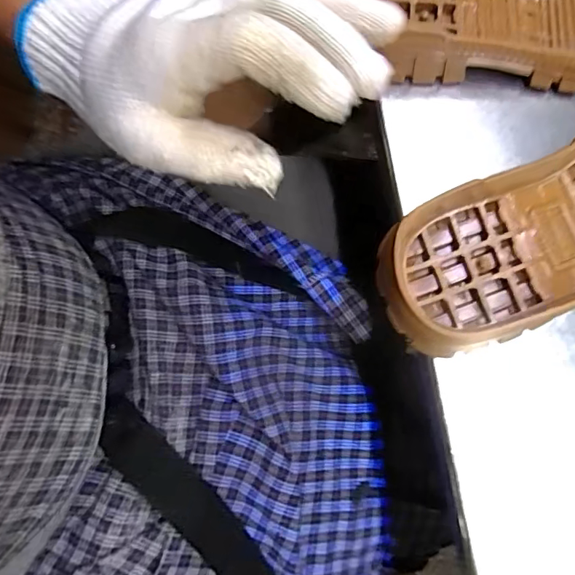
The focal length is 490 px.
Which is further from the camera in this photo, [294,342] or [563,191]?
[294,342]

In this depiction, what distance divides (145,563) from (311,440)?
0.13 m

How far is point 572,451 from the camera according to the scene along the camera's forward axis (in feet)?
0.91

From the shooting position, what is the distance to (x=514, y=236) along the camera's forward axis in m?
0.28

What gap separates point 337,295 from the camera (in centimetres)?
41.1

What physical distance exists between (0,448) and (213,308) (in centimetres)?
14.6

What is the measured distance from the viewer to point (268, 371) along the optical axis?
42.8 cm

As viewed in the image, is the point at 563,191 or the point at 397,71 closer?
the point at 563,191

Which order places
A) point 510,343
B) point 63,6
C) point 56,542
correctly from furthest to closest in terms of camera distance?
point 56,542 > point 510,343 > point 63,6

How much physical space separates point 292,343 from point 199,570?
0.545 ft

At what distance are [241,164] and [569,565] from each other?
0.27 metres

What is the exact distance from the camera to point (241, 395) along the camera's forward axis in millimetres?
403

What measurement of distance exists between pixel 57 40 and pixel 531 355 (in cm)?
30.6

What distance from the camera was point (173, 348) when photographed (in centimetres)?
42.1

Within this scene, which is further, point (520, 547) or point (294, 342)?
point (294, 342)

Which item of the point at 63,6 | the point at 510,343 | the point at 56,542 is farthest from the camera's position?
the point at 56,542

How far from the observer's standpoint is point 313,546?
17.48 inches

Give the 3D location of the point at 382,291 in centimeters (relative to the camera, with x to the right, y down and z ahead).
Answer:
(5.9, 0.0, 29.5)

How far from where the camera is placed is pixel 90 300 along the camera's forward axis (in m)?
0.37

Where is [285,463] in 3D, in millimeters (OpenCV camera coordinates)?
(7, 126, 416)

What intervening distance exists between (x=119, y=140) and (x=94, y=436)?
0.697 feet

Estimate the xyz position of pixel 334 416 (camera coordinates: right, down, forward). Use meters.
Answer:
(0.047, 0.103, 0.450)

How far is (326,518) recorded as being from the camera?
1.460 ft
